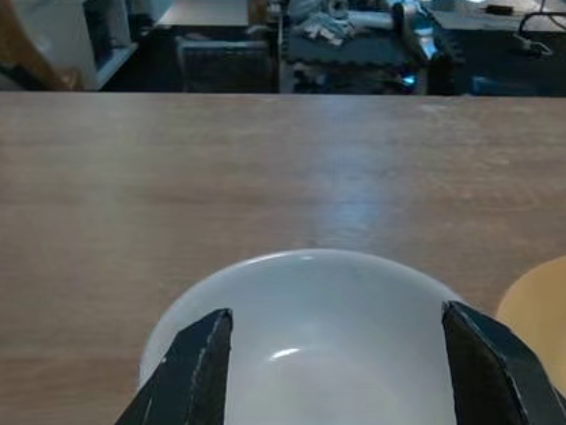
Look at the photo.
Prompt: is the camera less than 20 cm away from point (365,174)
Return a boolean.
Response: false

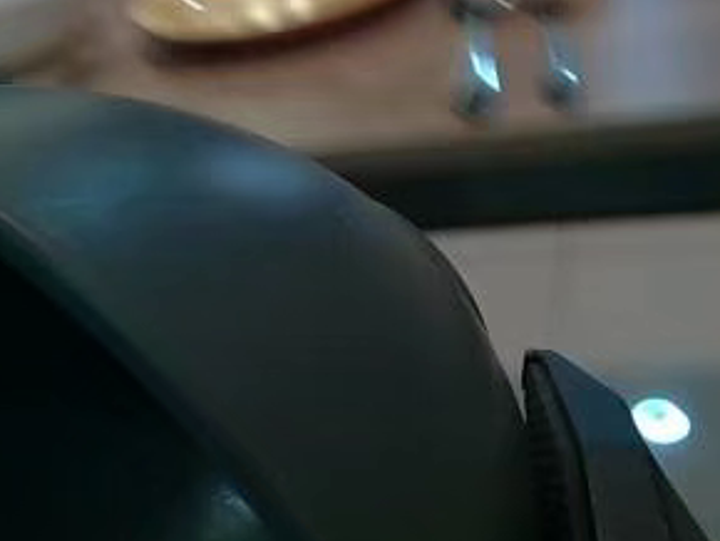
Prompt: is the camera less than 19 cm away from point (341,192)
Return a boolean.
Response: true

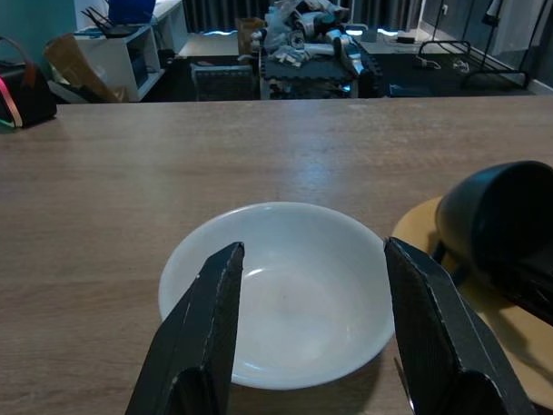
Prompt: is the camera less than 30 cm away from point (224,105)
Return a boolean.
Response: false

